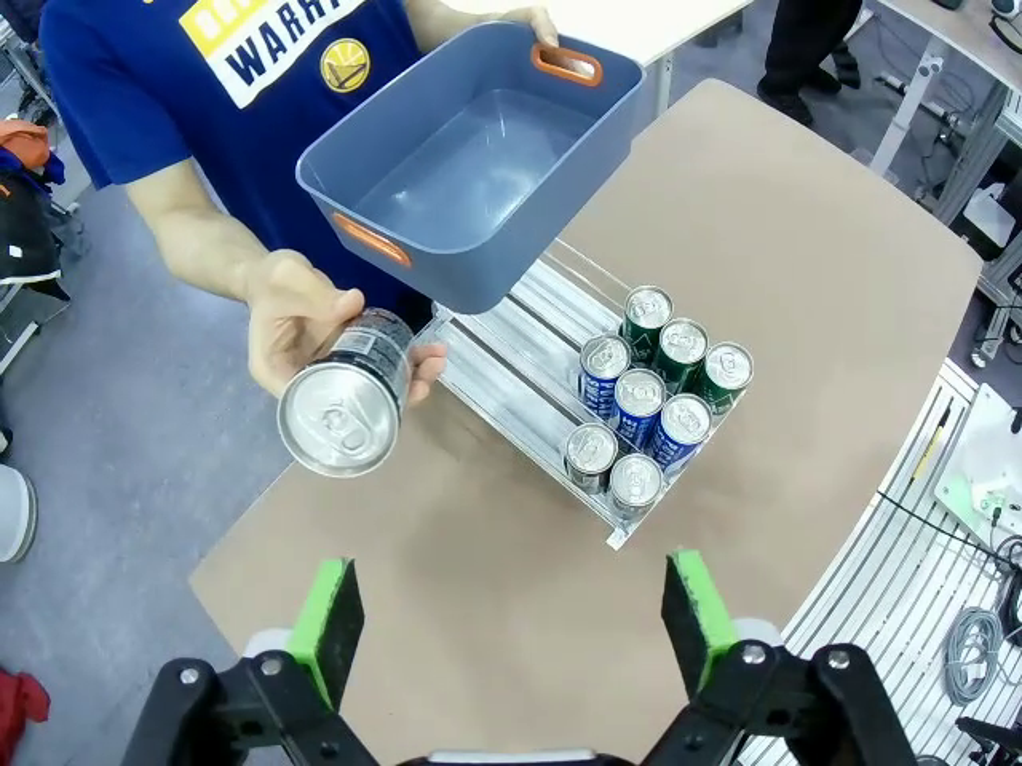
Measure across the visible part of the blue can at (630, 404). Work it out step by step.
Real size ≈ 4.4 cm
Edge pixels: (615, 399), (657, 415)
Apparent size = √((657 - 615)² + (415 - 399)²) = 45 px
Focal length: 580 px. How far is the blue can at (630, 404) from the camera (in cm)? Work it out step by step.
Depth = focal length × real size / apparent size = 580 × 4.4 / 45 = 56.7 cm
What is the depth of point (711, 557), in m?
0.626
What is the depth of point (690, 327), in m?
0.577
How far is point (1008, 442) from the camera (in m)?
0.705
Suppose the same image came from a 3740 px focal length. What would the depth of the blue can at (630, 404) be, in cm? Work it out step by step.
Depth = focal length × real size / apparent size = 3740 × 4.4 / 45 = 365.7 cm
